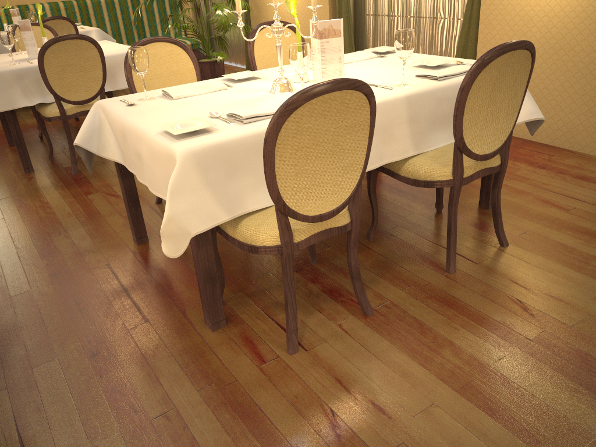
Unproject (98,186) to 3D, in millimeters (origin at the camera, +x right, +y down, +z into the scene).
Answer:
(-1366, -253, 3527)

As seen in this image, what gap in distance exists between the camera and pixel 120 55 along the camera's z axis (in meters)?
3.93

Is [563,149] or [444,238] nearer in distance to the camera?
[444,238]

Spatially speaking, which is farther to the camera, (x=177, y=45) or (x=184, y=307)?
(x=177, y=45)

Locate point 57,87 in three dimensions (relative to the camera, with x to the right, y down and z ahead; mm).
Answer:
(-1649, -931, 3537)

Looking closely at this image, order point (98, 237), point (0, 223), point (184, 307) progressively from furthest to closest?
1. point (0, 223)
2. point (98, 237)
3. point (184, 307)

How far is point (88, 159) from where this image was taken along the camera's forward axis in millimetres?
2445

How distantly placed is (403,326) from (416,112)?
0.89m

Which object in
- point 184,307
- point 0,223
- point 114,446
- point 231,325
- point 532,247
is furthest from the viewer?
point 0,223

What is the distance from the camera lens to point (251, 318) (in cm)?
208

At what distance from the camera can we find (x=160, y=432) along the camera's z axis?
1.59 meters

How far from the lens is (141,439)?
158cm

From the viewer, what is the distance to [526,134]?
376cm

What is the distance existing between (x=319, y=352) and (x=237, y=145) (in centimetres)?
80

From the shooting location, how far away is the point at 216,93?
93.2 inches

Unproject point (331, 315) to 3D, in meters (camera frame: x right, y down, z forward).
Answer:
(0.13, 0.37, 2.06)

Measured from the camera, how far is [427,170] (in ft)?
7.11

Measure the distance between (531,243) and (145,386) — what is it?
5.99ft

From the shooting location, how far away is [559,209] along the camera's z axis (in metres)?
2.75

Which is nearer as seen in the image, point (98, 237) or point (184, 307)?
point (184, 307)

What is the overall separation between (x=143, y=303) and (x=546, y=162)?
2.65 metres

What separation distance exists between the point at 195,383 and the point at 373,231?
118 cm

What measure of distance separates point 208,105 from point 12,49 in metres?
3.54
